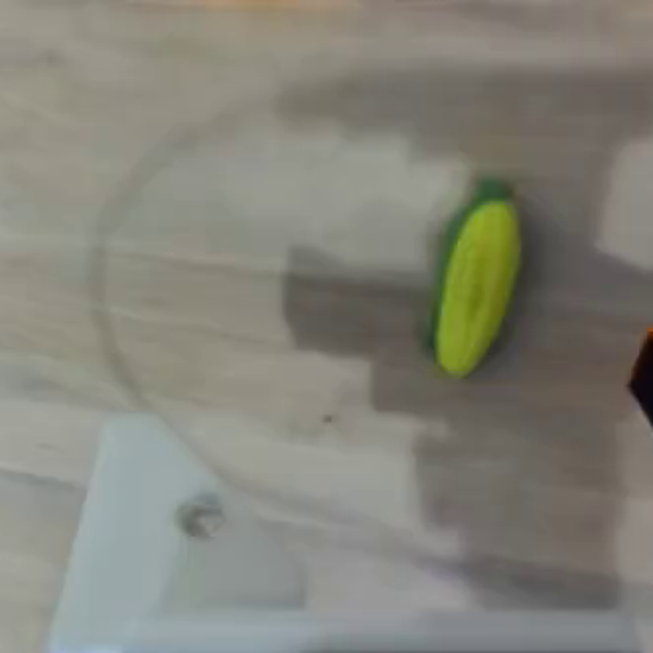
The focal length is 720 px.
- Judging by the image, how wide do you think the vegetable is, in centimetres?
- 3.5 centimeters
- The vegetable length, in centimetres?
- 10.2 centimeters
